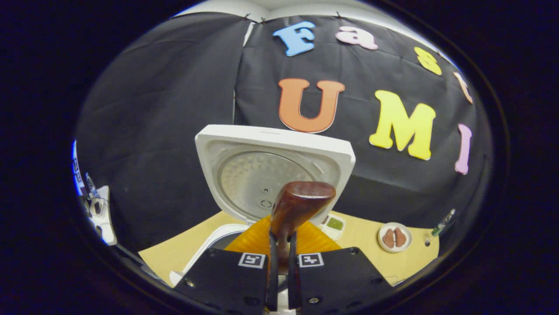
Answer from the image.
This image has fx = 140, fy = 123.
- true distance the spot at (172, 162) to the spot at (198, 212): 42 cm.
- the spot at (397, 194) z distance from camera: 51 cm.
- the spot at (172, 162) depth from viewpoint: 65 cm.
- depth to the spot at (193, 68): 49 cm.
